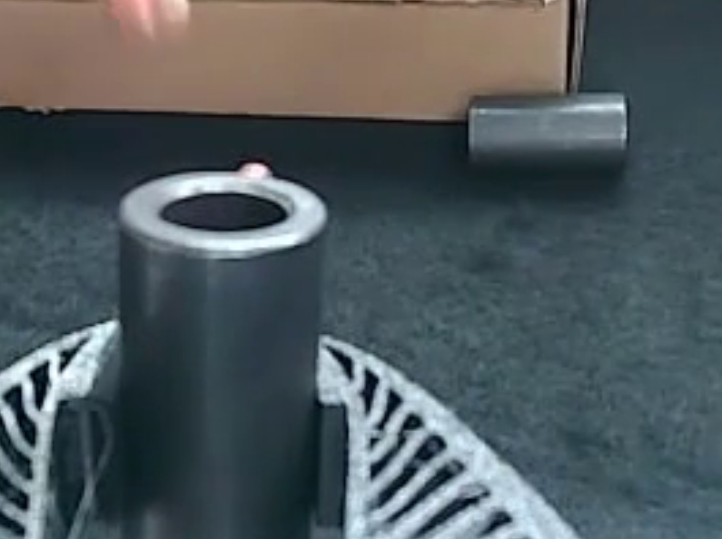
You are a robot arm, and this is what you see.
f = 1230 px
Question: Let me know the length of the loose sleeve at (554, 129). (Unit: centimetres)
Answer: My estimate is 3.5 centimeters.

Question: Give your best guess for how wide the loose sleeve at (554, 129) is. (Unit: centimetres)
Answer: About 1.6 centimeters, judging by the image.

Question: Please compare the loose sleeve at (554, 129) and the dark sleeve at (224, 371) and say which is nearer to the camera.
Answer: The dark sleeve.

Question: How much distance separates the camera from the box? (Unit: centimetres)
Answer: Around 29.0 centimeters.

